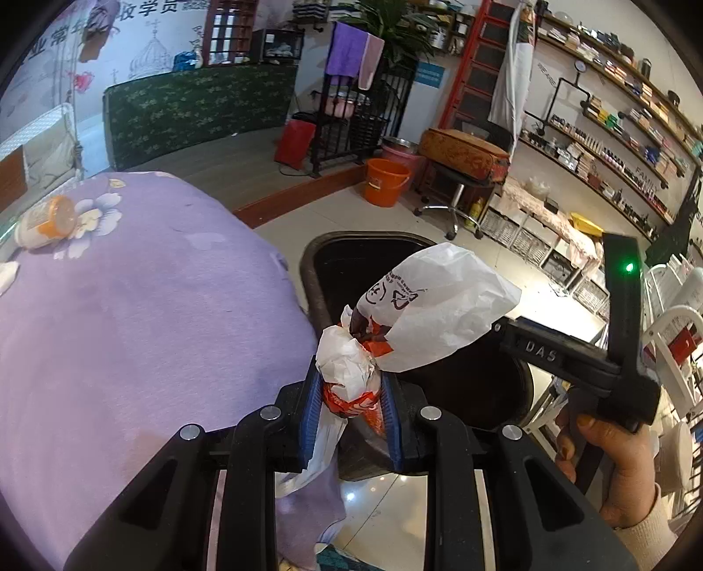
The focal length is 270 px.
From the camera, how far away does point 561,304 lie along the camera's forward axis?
135.1 cm

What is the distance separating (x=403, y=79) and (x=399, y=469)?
2370mm

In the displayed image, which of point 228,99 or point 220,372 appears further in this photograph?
point 228,99

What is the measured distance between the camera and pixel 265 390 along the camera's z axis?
0.150 meters

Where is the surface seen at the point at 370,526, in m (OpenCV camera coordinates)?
(0.045, 0.600, 0.509)

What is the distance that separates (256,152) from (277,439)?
2.057 m

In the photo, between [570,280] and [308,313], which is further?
[570,280]

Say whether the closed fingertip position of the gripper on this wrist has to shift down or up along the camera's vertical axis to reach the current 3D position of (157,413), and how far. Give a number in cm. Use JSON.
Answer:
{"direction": "down", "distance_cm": 3.2}

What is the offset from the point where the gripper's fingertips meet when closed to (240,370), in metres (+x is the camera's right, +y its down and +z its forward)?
(-0.068, 0.010, 0.019)

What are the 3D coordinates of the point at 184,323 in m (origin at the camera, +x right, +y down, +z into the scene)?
(-0.114, 0.019, 0.157)

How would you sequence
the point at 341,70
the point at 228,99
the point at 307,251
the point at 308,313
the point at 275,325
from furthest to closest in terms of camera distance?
the point at 228,99 → the point at 341,70 → the point at 307,251 → the point at 308,313 → the point at 275,325

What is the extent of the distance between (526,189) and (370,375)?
2027 millimetres

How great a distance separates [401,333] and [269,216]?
1371 mm

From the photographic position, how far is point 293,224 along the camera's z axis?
1346 mm

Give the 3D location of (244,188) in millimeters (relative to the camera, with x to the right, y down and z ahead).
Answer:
(-579, -572, 1278)

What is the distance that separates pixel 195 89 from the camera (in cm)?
138.4

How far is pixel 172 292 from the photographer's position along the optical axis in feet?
0.565

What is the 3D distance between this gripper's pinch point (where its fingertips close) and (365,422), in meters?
0.067

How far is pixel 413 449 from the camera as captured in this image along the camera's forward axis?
63 millimetres

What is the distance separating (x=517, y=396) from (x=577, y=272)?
178.5cm

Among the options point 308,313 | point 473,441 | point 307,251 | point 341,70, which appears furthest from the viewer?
point 341,70

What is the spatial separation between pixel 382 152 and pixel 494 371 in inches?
74.19

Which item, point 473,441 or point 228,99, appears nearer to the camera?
point 473,441

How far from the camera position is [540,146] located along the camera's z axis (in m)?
1.313

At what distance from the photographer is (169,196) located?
266 mm

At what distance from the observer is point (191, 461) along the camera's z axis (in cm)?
5.0

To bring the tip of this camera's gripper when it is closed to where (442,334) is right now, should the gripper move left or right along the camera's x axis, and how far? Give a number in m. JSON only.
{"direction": "right", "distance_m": 0.030}
